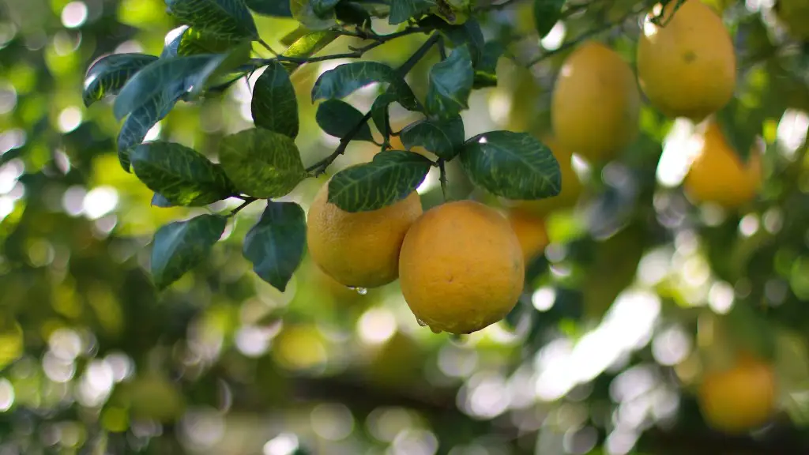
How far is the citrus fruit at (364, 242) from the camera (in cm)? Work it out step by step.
Edge pixels: (307, 214), (421, 214)
Physical size ≈ 6.0 cm
Size in the image = 421 - 307 = 114 px
Focal length ≈ 2820 px
Distance = focal length * physical size / size in the image = 2820 * 6.0 / 114 = 148.4 cm
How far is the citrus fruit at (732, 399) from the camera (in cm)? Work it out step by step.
Edge pixels: (699, 394), (775, 394)
Physical size ≈ 5.3 cm
Size in the image = 775 - 699 = 76 px
Distance = focal length * physical size / size in the image = 2820 * 5.3 / 76 = 196.7 cm
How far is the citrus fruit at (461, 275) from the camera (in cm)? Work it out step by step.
Edge pixels: (461, 200), (461, 334)
Physical size ≈ 7.0 cm
Size in the image = 334 - 200 = 134 px
Distance = focal length * physical size / size in the image = 2820 * 7.0 / 134 = 147.3 cm
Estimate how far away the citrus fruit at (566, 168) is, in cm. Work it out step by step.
Edge pixels: (553, 137), (519, 209)
Physical size ≈ 5.1 cm
Size in the image = sqrt((553 - 519)^2 + (209 - 137)^2) = 80 px
Distance = focal length * physical size / size in the image = 2820 * 5.1 / 80 = 179.8 cm
